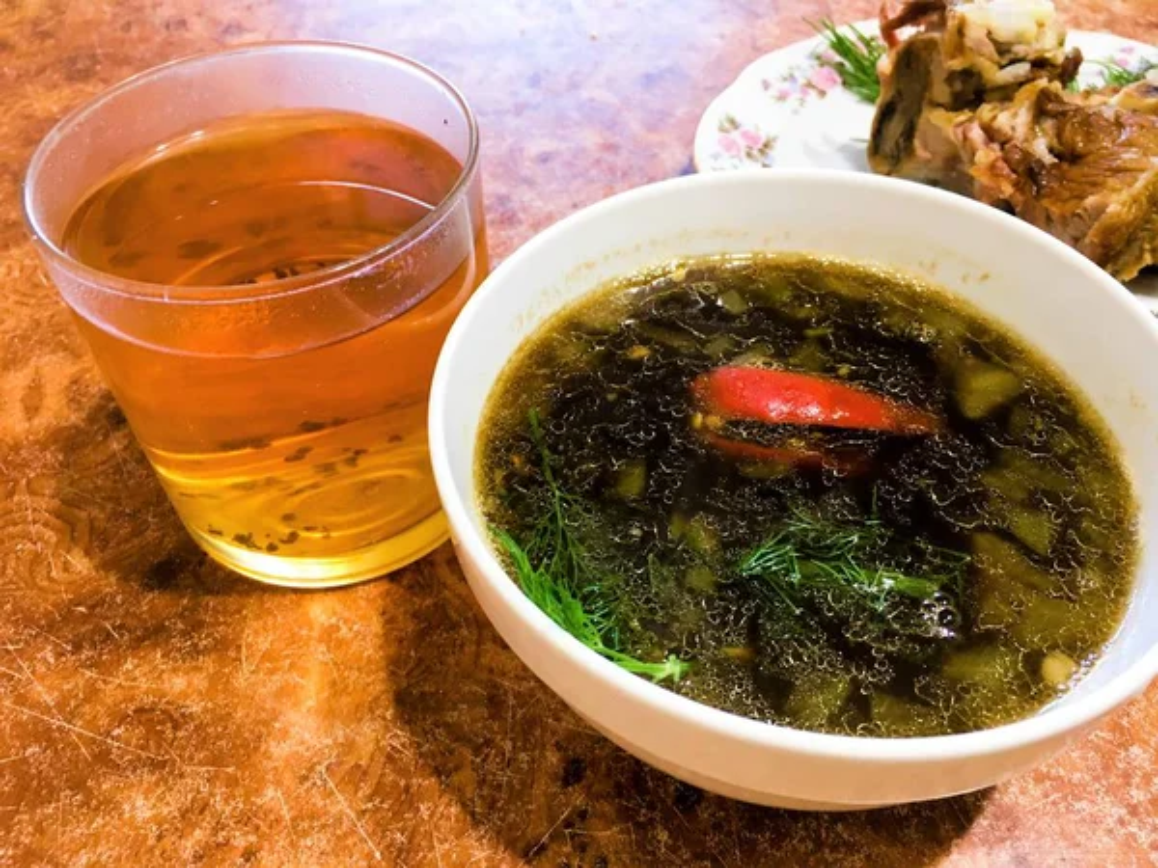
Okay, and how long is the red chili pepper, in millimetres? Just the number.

50

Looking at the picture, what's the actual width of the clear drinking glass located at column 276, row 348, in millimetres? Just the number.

75

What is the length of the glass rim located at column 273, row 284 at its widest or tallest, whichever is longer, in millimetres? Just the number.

80

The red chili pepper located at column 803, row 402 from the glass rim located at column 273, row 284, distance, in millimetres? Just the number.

106

